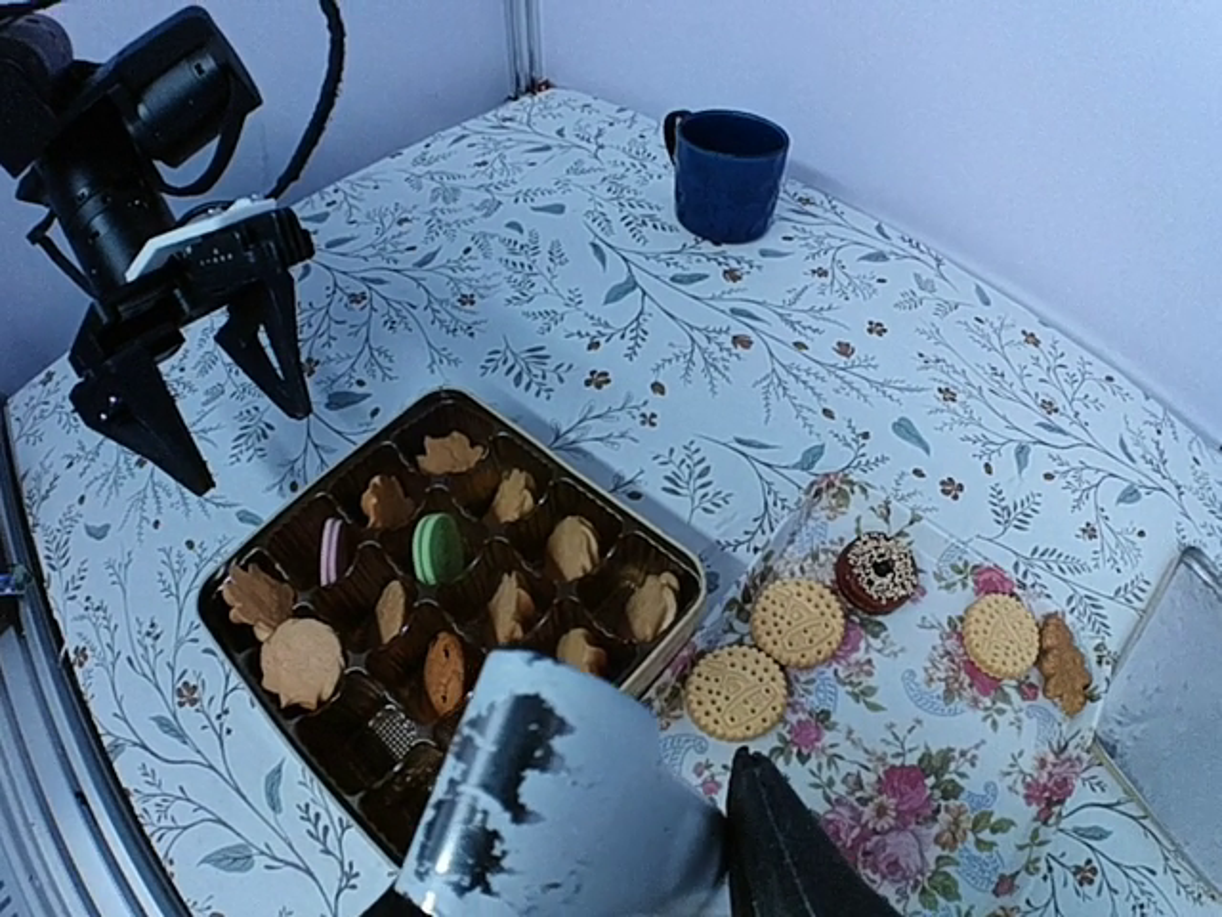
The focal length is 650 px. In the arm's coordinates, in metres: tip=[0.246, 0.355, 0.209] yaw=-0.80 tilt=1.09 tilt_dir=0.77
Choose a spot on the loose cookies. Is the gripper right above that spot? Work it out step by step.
Loose cookies: pixel (795, 621)
Going straight down, the gripper lands at: (621, 787)
Offset right in the image ≈ 0.084 m
Offset up in the image ≈ 0.102 m
Image right, in the arm's axes = (cos(yaw), sin(yaw)) = (cos(-0.80), sin(-0.80)) = (0.697, -0.717)
Image up, in the arm's axes = (-sin(yaw), cos(yaw)) = (0.717, 0.697)
Move = offset right × image right + offset up × image up = 0.084 × (0.697, -0.717) + 0.102 × (0.717, 0.697) = (0.132, 0.011) m
New position = tip + move = (0.246, 0.355) + (0.132, 0.011) = (0.378, 0.366) m
Length of the move = √(0.132² + 0.011²) = 0.132 m
Lined up (within 0.02 m)? 0.132 ≥ 0.02, so no
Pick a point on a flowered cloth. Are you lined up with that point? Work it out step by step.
Flowered cloth: pixel (858, 744)
Going straight down, the gripper lands at: (621, 787)
Offset right in the image ≈ 0.110 m
Offset up in the image ≈ 0.039 m
Image right, in the arm's axes = (cos(yaw), sin(yaw)) = (cos(-0.80), sin(-0.80)) = (0.697, -0.717)
Image up, in the arm's axes = (-sin(yaw), cos(yaw)) = (0.717, 0.697)
Move = offset right × image right + offset up × image up = 0.110 × (0.697, -0.717) + 0.039 × (0.717, 0.697) = (0.105, -0.052) m
New position = tip + move = (0.246, 0.355) + (0.105, -0.052) = (0.351, 0.303) m
Length of the move = √(0.105² + (-0.052)²) = 0.117 m
Lined up (within 0.02 m)? 0.117 ≥ 0.02, so no
